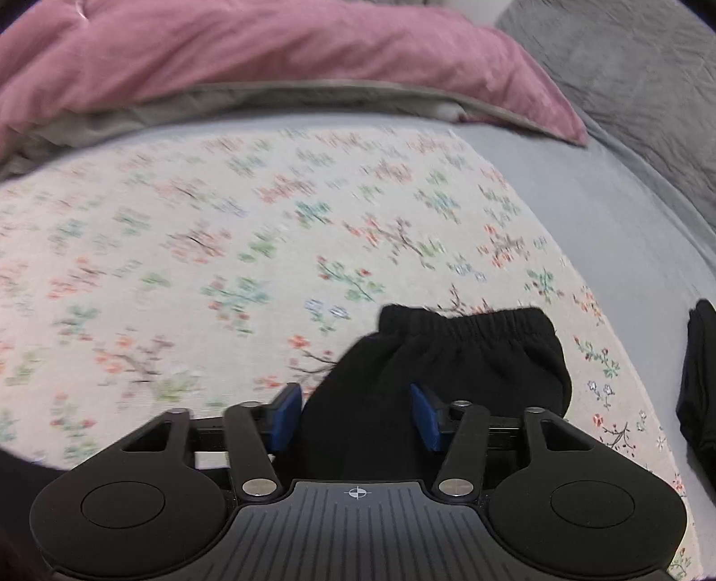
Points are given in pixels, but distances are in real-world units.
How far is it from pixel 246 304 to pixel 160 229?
0.343ft

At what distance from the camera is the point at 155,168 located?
273 mm

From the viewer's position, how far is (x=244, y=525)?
0.043m

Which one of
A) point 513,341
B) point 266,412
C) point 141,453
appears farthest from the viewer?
point 513,341

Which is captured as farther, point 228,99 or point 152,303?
point 228,99

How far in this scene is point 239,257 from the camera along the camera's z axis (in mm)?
202

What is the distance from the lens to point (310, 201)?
0.832 ft

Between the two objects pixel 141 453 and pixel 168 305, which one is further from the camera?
pixel 168 305

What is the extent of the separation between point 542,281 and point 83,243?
356 mm

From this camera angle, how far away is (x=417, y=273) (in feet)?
0.696

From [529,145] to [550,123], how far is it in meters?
0.150

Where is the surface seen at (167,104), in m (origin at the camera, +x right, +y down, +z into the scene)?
(-0.271, -0.271, 0.366)

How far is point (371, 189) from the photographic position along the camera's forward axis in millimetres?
278

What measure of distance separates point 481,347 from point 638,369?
0.159 m

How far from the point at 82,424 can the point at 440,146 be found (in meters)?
0.434

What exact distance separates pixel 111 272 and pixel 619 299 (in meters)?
0.405

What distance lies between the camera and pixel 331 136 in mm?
358

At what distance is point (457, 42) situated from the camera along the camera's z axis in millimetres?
444

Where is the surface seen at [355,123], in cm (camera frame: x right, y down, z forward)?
(-0.4, -22.0, 39.9)

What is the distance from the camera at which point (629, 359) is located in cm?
18.7

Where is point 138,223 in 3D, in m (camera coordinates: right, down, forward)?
(-0.169, -0.055, 0.214)

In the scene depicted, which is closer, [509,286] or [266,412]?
[266,412]

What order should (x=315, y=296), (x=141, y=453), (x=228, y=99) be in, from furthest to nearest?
1. (x=228, y=99)
2. (x=315, y=296)
3. (x=141, y=453)
